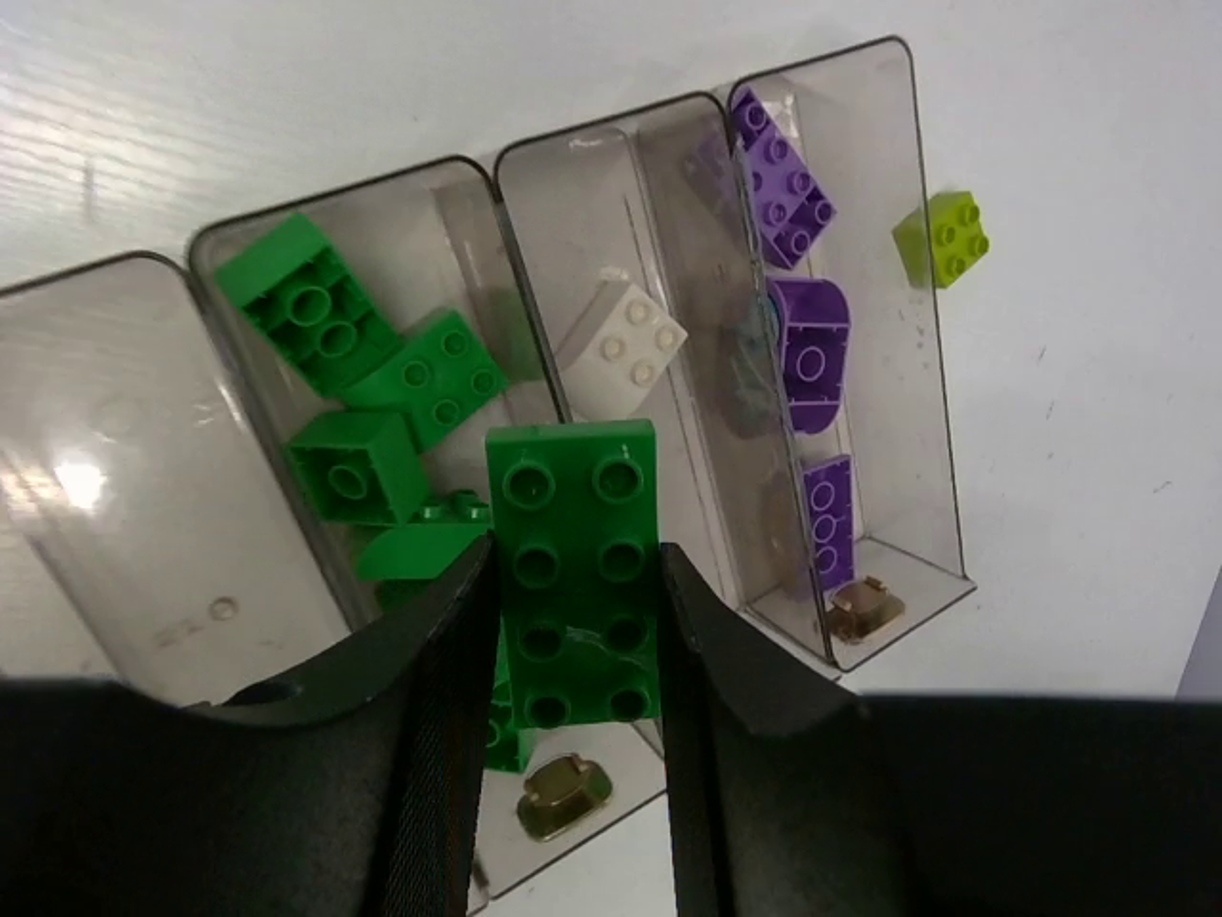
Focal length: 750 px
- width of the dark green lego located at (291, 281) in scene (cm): 3.0
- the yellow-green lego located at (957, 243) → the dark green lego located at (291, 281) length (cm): 28.2
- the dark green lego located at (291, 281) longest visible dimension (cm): 5.0
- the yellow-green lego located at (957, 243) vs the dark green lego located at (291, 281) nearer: dark green lego
